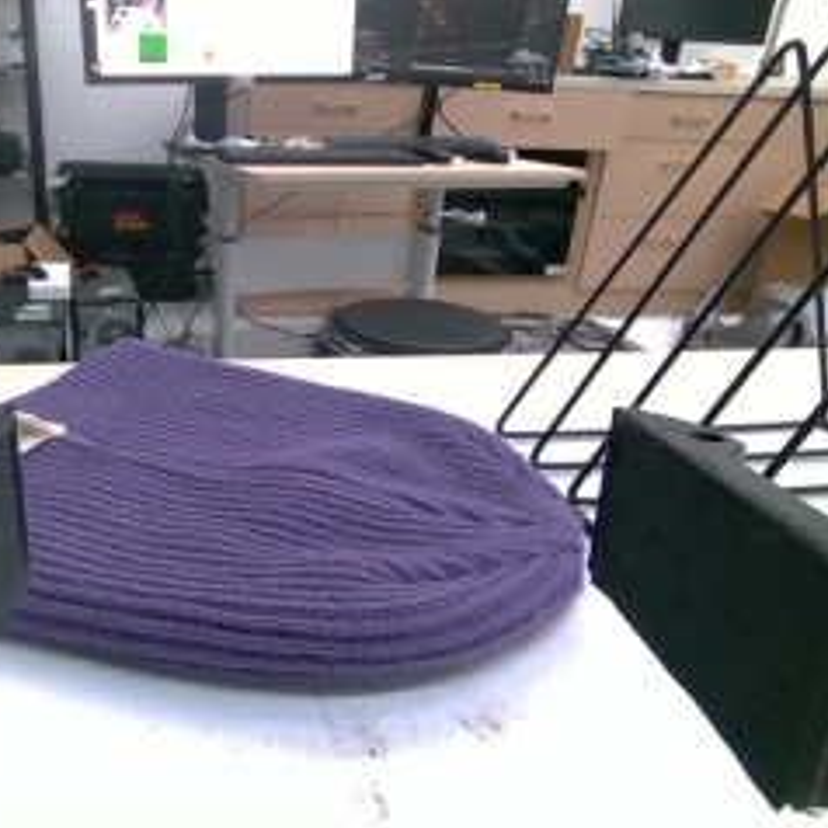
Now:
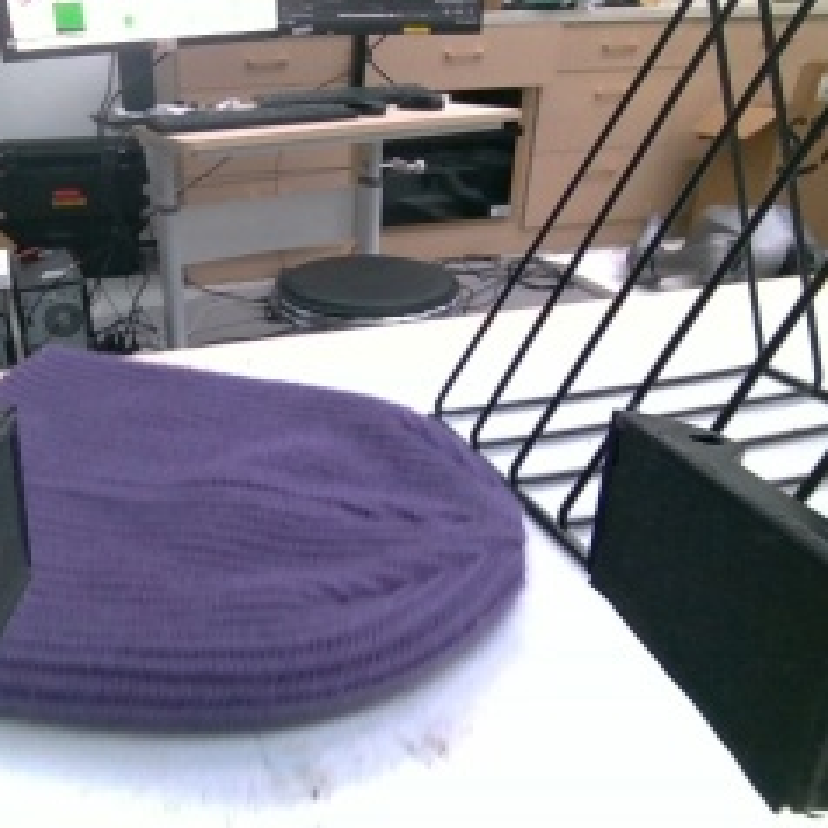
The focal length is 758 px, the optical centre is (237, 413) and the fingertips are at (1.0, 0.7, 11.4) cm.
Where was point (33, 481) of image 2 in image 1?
[112, 454]
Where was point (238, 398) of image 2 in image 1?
[307, 400]
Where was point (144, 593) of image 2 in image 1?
[218, 556]
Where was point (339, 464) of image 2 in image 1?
[404, 465]
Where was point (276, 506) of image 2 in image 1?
[345, 494]
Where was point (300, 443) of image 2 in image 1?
[367, 444]
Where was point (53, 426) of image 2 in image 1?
[130, 408]
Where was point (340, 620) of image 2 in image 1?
[406, 596]
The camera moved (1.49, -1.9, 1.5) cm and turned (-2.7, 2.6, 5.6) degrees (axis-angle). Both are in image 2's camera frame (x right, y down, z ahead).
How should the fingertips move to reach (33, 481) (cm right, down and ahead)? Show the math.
Match in image 1: (112, 454)
Lens distortion: small
With the camera's turn undone = (112, 454) rotated by (2.7, -2.6, -5.6) degrees = (80, 432)
Parallax in y = 432 - 481 = -49 px
Pixels from centre = 432 - 413 = 19 px
Depth = (focal length * move down - pixels from centre * move ahead) / parallax = (758 * (-1.9) - 19 * 1.5) / (-49) = (-1440.2 - 28.5) / (-49) = -1468.7 / (-49) = 30.0 cm
Right of the camera = (x - centre x) * depth / focal length = (33 - 237) * 30.0 / 758 = -8.1 cm
Down from the camera = (y - centre y) * depth / focal length = (481 - 413) * 30.0 / 758 = 2.7 cm
Offset = (right, down, depth) - fingertips = (-8.1, 2.7, 30.0) - (1.0, 0.7, 11.4) = (-9.1, 2.0, 18.6) cm
Would the fingertips close on that exact spot? no
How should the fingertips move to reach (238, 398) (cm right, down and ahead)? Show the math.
Match in image 1: (307, 400)
Lens distortion: small
With the camera's turn undone = (307, 400) rotated by (2.7, -2.6, -5.6) degrees = (269, 359)
Parallax in y = 359 - 398 = -39 px
Pixels from centre = 359 - 413 = -54 px
Depth = (focal length * move down - pixels from centre * move ahead) / parallax = (758 * (-1.9) - (-54) * 1.5) / (-39) = (-1440.2 - (-81)) / (-39) = -1359.2 / (-39) = 34.9 cm
Right of the camera = (x - centre x) * depth / focal length = (238 - 237) * 34.9 / 758 = 0.0 cm
Down from the camera = (y - centre y) * depth / focal length = (398 - 413) * 34.9 / 758 = -0.7 cm
Offset = (right, down, depth) - fingertips = (0.0, -0.7, 34.9) - (1.0, 0.7, 11.4) = (-1.0, -1.4, 23.5) cm
Would the fingertips close on that exact spot? no
